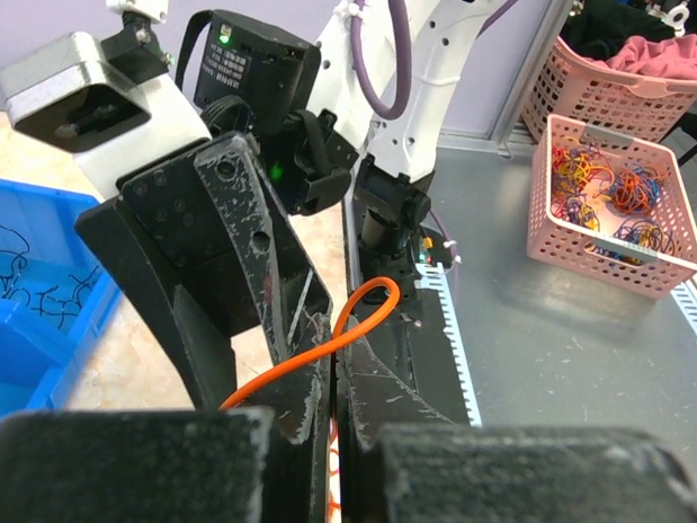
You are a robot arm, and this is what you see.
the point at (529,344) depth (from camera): 0.60 meters.
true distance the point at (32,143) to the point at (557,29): 0.82 meters.
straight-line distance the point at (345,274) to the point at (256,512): 0.60 meters.
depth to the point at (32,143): 0.70 meters.
